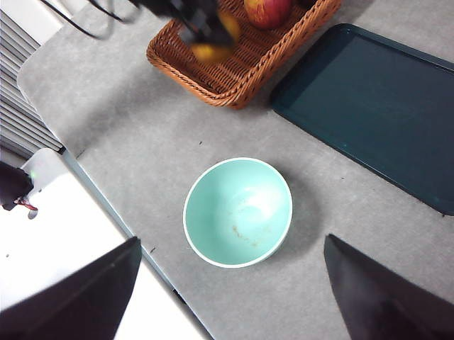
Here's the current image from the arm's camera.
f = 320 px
[INFO] the basket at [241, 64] from fingertips, gripper axes (centimetres; use signs: + is left and down and forward): -1, -5, 40
[INFO] distance, fingertips to the bowl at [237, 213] (centimetres): 27
[INFO] EE-frame delta to the flat black tray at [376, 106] (centimetres; count left and down and forward as positive): -17, 0, 29
